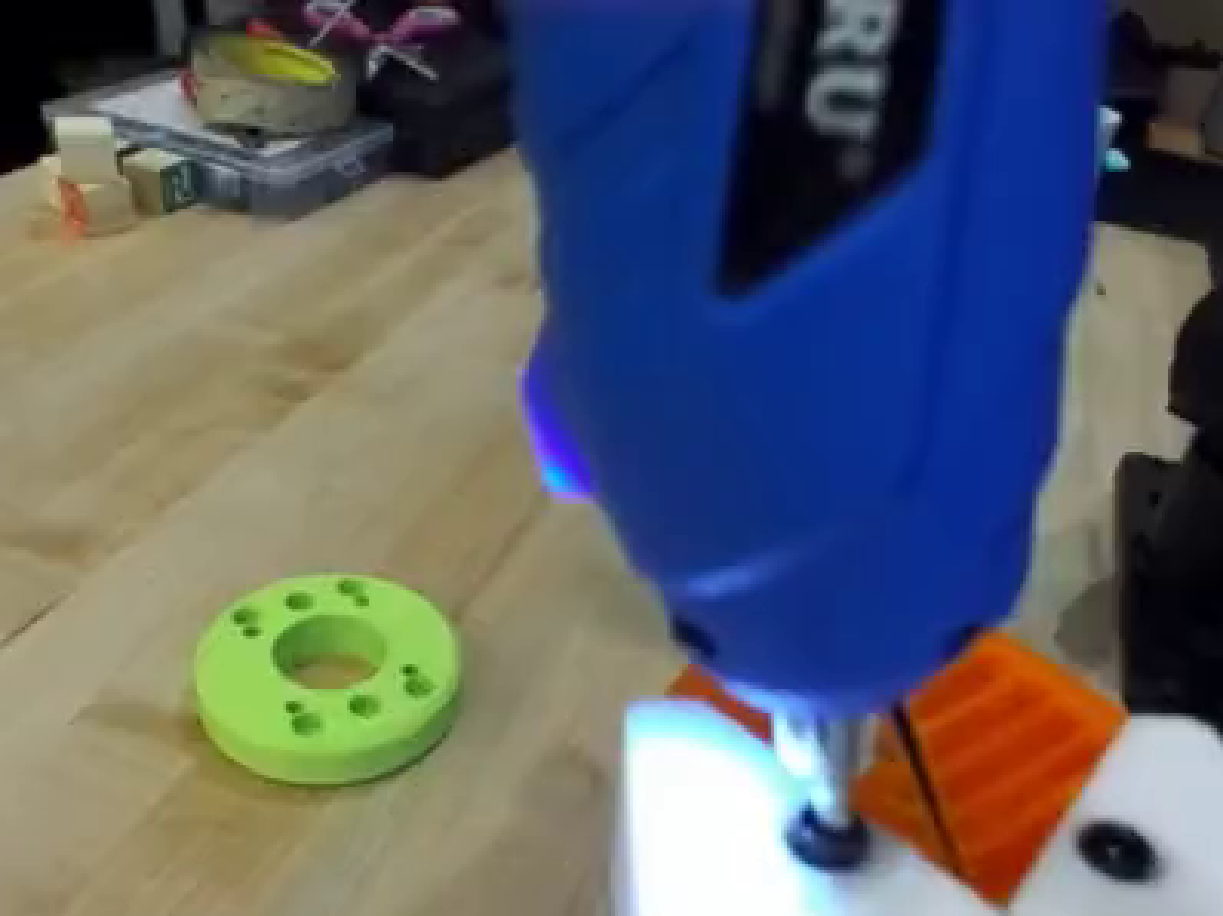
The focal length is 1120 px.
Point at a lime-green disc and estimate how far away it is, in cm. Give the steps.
Location: (327, 659)
Opposite edges: (195, 679), (459, 679)
Apparent size = 459 - 195 = 264 px
True size: about 8.4 cm
Distance = focal length * true size / apparent size = 1120 * 8.4 / 264 = 35.6 cm
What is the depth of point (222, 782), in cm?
35.0
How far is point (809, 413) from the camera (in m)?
0.083
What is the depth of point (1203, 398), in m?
0.406
